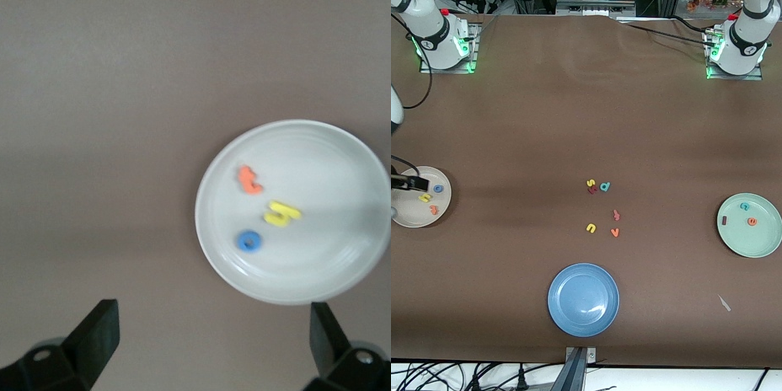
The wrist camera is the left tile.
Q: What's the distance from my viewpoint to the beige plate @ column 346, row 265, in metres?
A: 0.356
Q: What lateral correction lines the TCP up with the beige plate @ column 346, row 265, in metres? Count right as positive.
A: +0.130
